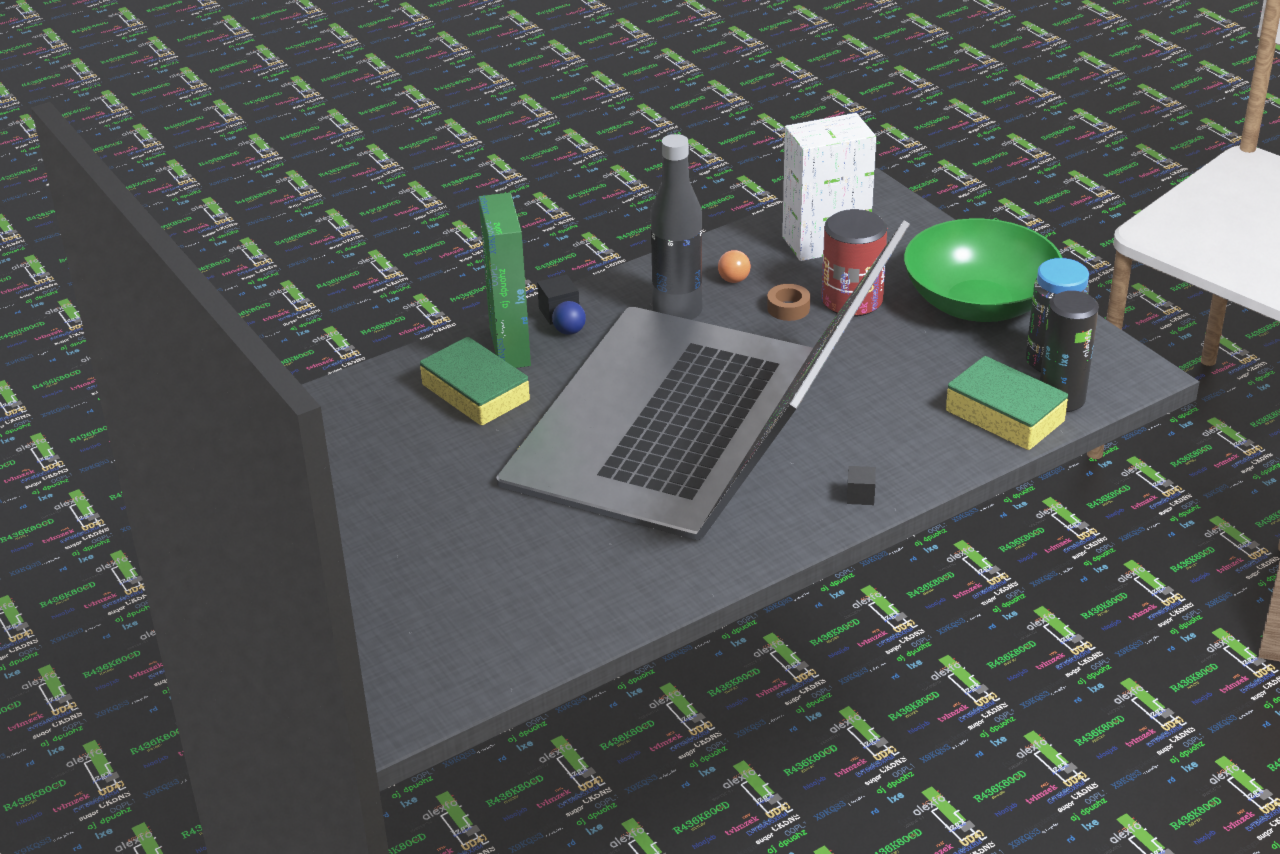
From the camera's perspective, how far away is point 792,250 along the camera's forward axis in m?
2.51

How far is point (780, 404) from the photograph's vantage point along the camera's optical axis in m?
2.14

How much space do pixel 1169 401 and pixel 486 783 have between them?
1233 mm

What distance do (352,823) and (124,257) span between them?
0.57m

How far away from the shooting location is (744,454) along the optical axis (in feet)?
7.12

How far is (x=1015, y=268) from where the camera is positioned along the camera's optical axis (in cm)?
244.1

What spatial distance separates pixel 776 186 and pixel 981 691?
1548 millimetres

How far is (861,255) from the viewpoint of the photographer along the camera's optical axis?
233.8cm

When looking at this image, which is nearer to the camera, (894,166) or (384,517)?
(384,517)

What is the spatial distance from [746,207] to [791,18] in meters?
0.90

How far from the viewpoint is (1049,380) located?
221.7 cm

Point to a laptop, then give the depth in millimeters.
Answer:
(671,416), 2227 millimeters

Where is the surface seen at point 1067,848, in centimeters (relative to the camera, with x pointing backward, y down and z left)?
(-285.9, 60.4, -61.2)

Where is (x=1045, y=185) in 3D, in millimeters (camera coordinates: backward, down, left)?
(-4299, -520, -873)

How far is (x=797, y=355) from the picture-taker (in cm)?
231.5

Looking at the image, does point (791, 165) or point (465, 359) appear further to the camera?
point (791, 165)

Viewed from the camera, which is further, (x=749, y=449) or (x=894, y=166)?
(x=894, y=166)

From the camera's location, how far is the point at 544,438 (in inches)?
86.71

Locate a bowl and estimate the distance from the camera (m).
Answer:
(978, 267), 2.455 m
